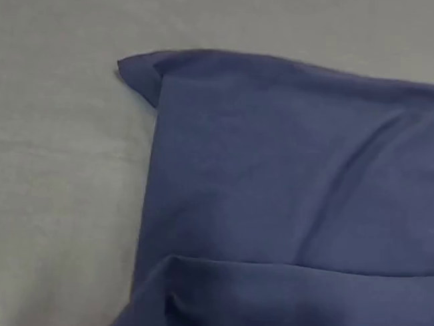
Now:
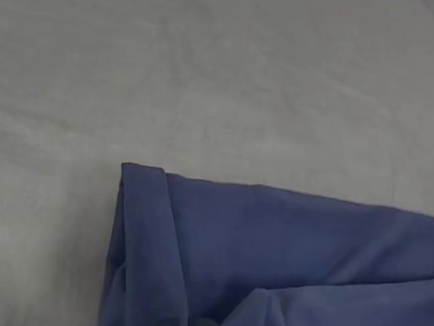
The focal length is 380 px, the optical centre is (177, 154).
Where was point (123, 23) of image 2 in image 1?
[121, 138]
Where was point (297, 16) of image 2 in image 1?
[367, 71]
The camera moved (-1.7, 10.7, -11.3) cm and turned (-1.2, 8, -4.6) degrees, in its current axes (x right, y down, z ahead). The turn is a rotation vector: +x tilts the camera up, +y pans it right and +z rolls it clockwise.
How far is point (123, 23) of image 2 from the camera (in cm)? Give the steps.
Same point in image 1: (121, 138)
Lens distortion: too large to triangulate
Estimated depth ≈ 35.3 cm
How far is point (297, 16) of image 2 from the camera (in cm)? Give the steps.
Same point in image 1: (367, 71)
Lens distortion: too large to triangulate
Estimated depth ≈ 46.0 cm
